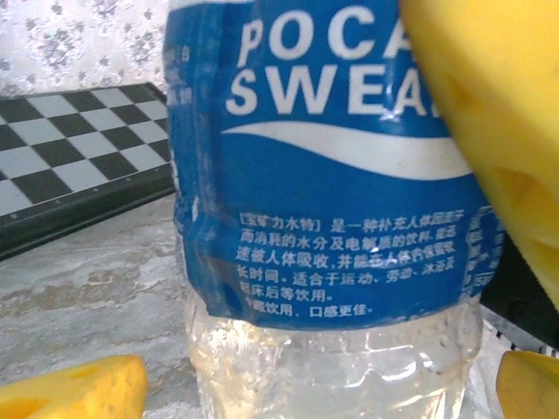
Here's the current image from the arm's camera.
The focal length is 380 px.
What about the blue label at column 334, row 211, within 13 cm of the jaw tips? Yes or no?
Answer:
yes
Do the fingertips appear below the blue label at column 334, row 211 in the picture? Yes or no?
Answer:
yes
